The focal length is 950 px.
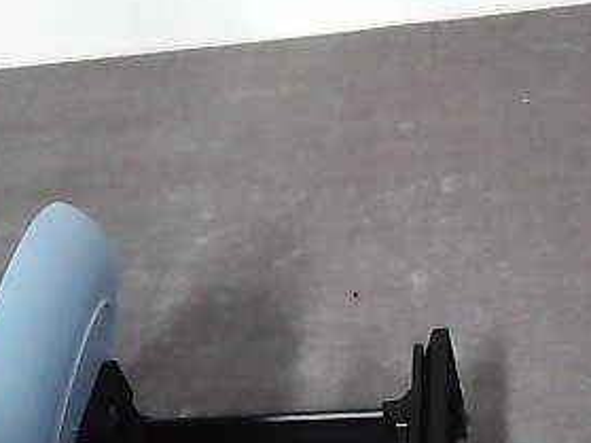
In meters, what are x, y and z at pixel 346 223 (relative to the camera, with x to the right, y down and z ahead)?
(0.033, 0.001, 0.629)

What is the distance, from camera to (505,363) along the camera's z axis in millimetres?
519

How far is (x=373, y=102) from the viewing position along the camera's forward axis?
28.17 inches

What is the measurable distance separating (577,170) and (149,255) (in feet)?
0.95

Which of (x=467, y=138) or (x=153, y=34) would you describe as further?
(x=153, y=34)

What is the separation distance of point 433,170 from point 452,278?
0.334 ft

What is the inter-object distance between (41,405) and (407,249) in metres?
0.30

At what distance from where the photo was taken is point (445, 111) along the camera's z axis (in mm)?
690

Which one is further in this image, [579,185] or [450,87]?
[450,87]

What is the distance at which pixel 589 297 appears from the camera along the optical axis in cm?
53.7

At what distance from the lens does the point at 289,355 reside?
561mm

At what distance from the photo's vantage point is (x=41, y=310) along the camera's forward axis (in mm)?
364

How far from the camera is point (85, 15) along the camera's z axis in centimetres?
82.3

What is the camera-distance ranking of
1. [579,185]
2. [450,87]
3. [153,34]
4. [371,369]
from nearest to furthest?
[371,369] < [579,185] < [450,87] < [153,34]

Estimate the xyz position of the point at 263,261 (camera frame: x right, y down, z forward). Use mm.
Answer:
(-20, 26, 622)

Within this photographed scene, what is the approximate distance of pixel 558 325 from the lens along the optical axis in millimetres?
529

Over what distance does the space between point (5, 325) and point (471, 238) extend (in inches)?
12.74

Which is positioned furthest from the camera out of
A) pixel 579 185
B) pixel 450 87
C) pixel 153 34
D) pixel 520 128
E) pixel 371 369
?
pixel 153 34

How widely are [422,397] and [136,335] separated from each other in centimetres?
23.2

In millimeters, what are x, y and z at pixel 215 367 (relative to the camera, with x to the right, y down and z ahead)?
(-47, 87, 567)

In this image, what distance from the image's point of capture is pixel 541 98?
676mm

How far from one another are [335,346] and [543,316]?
122 millimetres

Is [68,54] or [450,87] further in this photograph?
[68,54]
